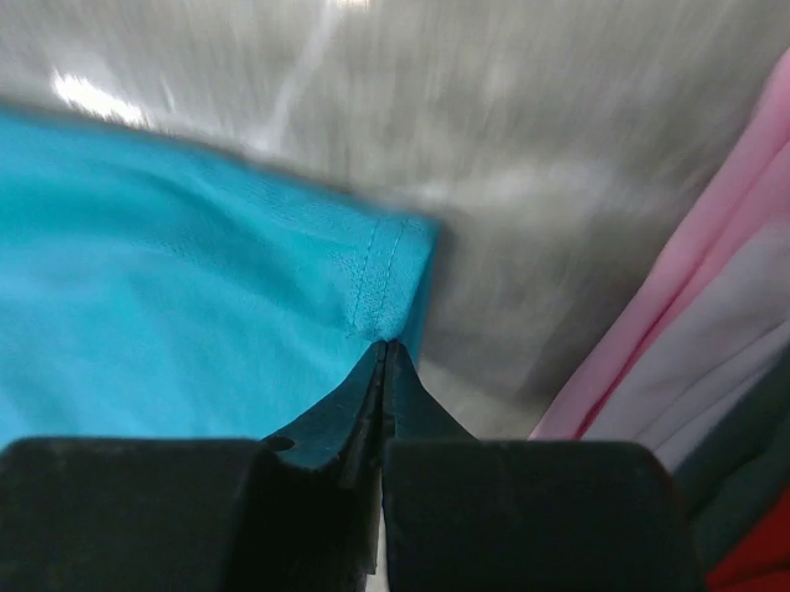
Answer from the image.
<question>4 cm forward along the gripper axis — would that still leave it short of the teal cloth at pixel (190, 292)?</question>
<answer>Nope.</answer>
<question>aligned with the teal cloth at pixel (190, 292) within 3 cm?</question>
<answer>Nope.</answer>
